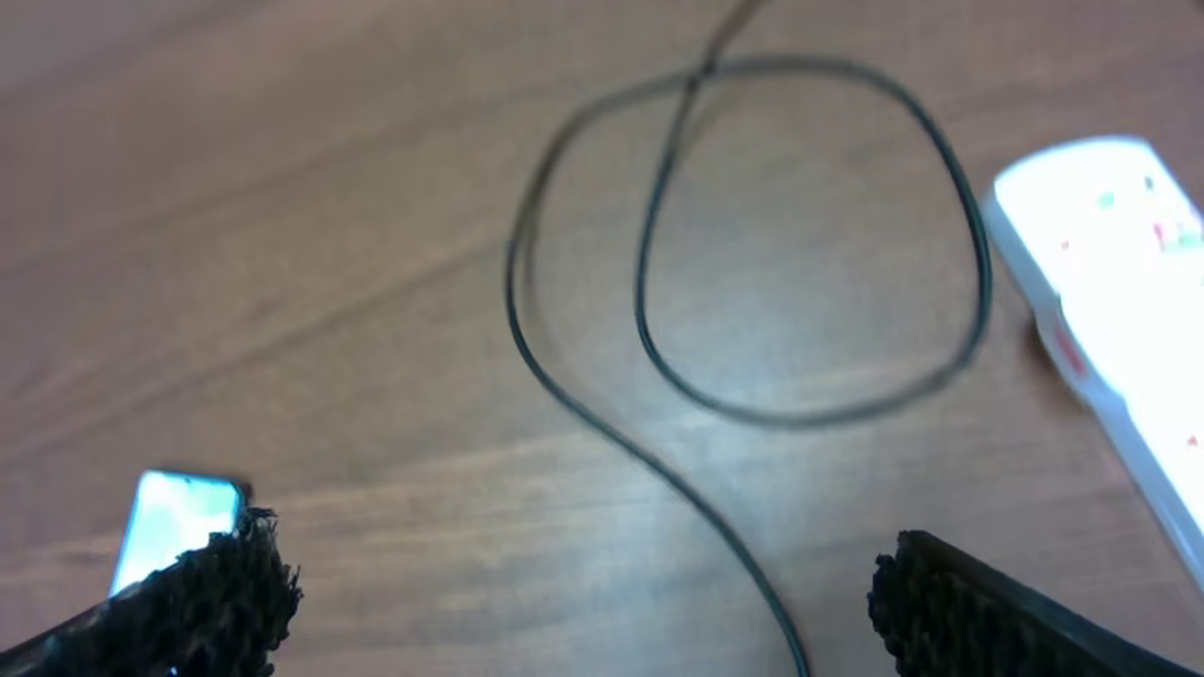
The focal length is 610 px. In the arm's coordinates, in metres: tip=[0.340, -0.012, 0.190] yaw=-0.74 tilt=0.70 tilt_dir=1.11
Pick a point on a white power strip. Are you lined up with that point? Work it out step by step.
White power strip: at (1088, 213)
Spot straight below the gripper: (695, 512)
Error right in the picture: about 0.166 m
Error up in the picture: about 0.122 m
Picture right, in the arm's axes = (cos(yaw), sin(yaw)) = (cos(-0.74), sin(-0.74)) = (0.738, -0.674)
Picture up, in the arm's axes = (-sin(yaw), cos(yaw)) = (0.674, 0.738)
Move = error right * picture right + error up * picture up = 0.166 * (0.738, -0.674) + 0.122 * (0.674, 0.738) = (0.205, -0.022) m
Goal = tip + move = (0.340, -0.012) + (0.205, -0.022) = (0.545, -0.034) m
Distance to move = sqrt(0.205^2 + (-0.022)^2) = 0.206 m
Lined up (within 0.02 m)? 0.206 >= 0.02, so no
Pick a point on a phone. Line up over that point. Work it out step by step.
Phone: at (185, 504)
Spot straight below the gripper: (695, 512)
Error right in the picture: about -0.290 m
Error up in the picture: about -0.001 m
Picture right, in the arm's axes = (cos(yaw), sin(yaw)) = (cos(-0.74), sin(-0.74)) = (0.738, -0.674)
Picture up, in the arm's axes = (-sin(yaw), cos(yaw)) = (0.674, 0.738)
Move = error right * picture right + error up * picture up = -0.290 * (0.738, -0.674) + (-0.001) * (0.674, 0.738) = (-0.215, 0.195) m
Goal = tip + move = (0.340, -0.012) + (-0.215, 0.195) = (0.125, 0.183) m
Distance to move = sqrt((-0.215)^2 + 0.195^2) = 0.290 m
Lined up to begin with (within 0.02 m)? 0.290 >= 0.02, so no
